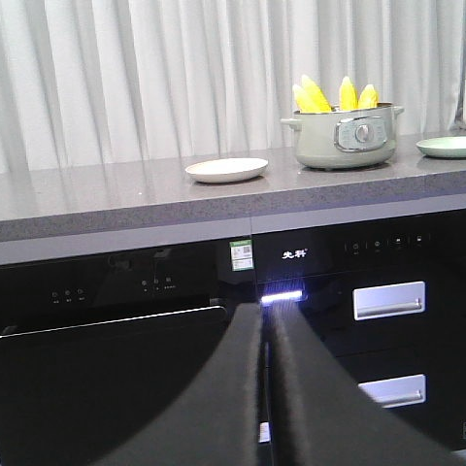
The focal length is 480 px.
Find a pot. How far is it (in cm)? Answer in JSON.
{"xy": [354, 138], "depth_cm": 104.3}
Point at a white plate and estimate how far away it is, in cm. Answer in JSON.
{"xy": [445, 149], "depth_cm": 110.6}
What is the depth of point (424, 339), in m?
1.111
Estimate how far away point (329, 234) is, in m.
1.014
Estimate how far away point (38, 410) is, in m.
1.020
